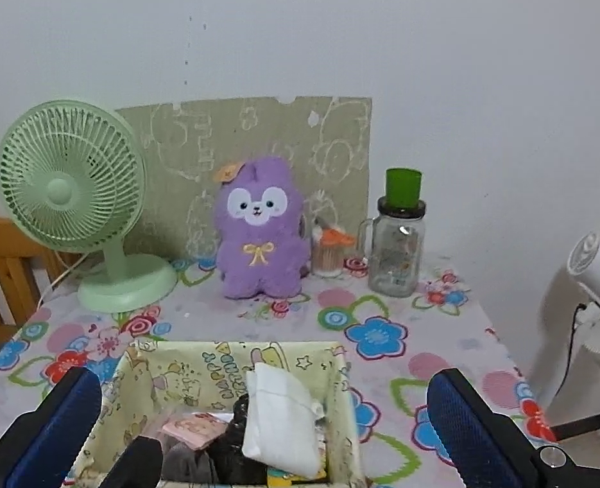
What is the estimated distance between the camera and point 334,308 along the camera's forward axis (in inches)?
22.11

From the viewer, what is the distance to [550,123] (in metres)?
0.615

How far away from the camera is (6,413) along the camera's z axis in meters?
0.337

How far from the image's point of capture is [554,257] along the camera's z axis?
729 millimetres

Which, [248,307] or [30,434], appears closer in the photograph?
[30,434]

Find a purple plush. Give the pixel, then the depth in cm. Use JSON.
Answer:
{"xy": [258, 234], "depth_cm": 57.0}

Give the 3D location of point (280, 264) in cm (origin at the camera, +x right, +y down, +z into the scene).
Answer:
(-2.8, 3.0, 57.3)

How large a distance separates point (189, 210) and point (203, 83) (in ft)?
0.737

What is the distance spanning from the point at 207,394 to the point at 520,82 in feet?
2.271

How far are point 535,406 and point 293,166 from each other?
0.508 meters

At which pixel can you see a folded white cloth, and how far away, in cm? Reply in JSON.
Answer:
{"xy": [283, 424], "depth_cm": 27.7}

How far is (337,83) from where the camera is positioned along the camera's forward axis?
598 millimetres

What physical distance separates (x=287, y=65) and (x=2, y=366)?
62.0 cm

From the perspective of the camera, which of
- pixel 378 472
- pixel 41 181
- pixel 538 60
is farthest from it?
pixel 538 60

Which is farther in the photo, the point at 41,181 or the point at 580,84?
the point at 580,84

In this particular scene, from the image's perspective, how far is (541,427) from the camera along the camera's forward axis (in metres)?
0.339

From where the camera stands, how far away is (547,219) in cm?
69.4

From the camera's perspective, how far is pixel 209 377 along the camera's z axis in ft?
1.128

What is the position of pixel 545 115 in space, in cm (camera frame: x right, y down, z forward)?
(46.2, -24.0, 60.9)
